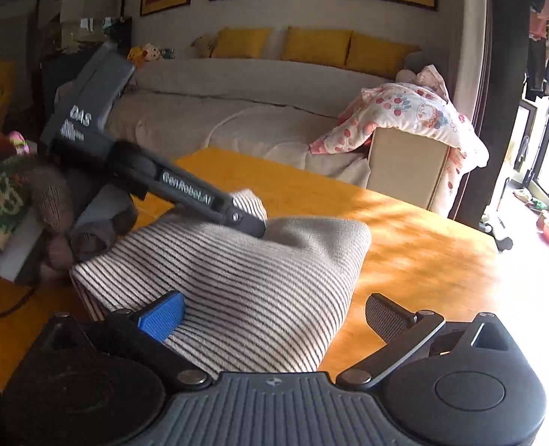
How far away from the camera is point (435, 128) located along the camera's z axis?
25.58 inches

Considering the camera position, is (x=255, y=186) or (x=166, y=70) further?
(x=166, y=70)

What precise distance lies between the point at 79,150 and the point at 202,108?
132.6cm

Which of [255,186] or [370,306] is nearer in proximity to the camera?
[370,306]

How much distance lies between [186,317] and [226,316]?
2.0cm

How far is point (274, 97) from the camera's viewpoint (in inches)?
60.62

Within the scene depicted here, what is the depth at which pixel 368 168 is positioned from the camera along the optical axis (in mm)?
826

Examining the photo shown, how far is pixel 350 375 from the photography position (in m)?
0.057

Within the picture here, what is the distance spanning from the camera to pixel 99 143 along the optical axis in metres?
0.144

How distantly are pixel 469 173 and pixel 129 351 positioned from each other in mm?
1330

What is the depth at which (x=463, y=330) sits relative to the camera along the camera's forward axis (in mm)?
75

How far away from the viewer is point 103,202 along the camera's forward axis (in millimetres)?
180

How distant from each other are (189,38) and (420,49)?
1.679m

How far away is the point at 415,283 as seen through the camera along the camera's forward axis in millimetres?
274

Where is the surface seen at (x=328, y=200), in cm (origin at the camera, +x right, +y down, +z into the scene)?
(8.2, -3.4, 41.6)

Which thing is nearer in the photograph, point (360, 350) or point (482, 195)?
point (360, 350)

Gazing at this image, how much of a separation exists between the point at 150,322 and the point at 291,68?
1656 mm

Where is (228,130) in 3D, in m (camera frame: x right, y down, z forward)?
(-0.181, -0.363, 1.045)

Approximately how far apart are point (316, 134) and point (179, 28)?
175.9cm

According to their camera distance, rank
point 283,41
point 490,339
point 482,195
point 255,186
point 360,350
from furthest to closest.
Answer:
1. point 283,41
2. point 482,195
3. point 255,186
4. point 360,350
5. point 490,339

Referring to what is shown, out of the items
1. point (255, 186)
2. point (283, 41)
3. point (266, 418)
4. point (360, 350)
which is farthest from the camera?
point (283, 41)

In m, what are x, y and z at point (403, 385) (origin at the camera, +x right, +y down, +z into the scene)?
(0.029, 0.036, 0.050)

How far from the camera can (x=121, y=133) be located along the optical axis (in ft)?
4.451
